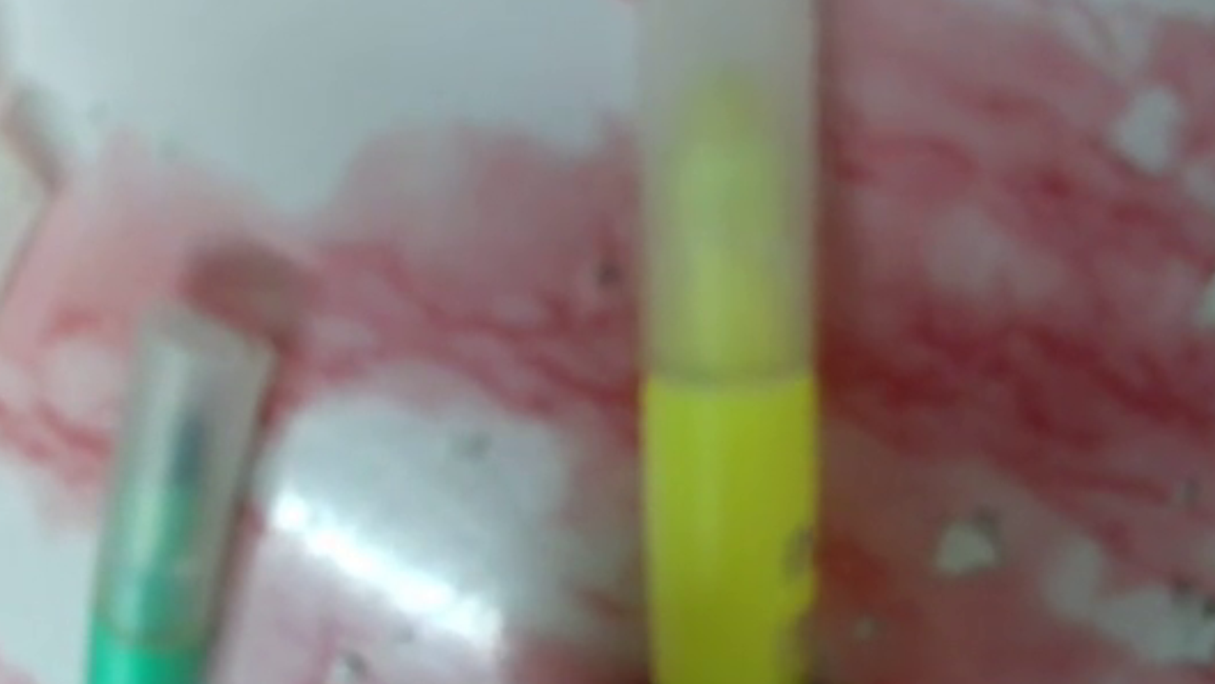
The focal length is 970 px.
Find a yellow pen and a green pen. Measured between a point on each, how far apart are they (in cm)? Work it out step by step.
Yellow pen: pixel (726, 8), depth ≈ 8.3 cm
Green pen: pixel (205, 375), depth ≈ 8.3 cm
Difference across the image ≈ 6.2 cm
Depth difference = 8.3 − 8.3 = 0.0 cm
Total distance = √(difference across the image² + depth difference²) = √(6.2² + 0.0²) = 6.2 cm
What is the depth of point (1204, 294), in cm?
8.9
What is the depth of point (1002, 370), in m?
0.090
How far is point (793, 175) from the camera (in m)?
0.082
